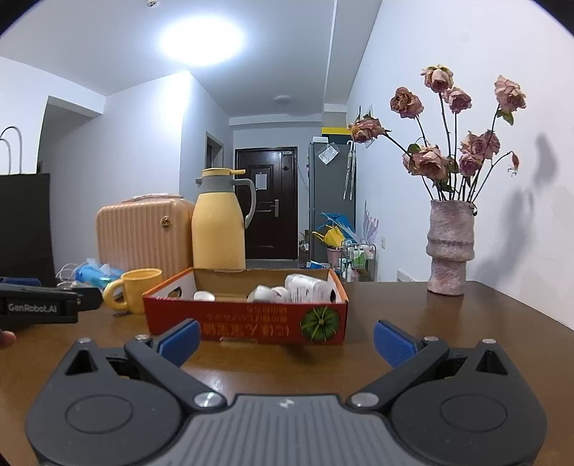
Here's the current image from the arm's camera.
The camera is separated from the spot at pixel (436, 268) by 0.62 metres.
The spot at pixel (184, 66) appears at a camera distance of 2.38 metres.
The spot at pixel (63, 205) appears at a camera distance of 2.83 metres.
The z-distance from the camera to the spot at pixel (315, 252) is 3.25 metres.
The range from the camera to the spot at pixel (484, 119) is 0.59 metres.
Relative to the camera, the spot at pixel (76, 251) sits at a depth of 2.93 metres.
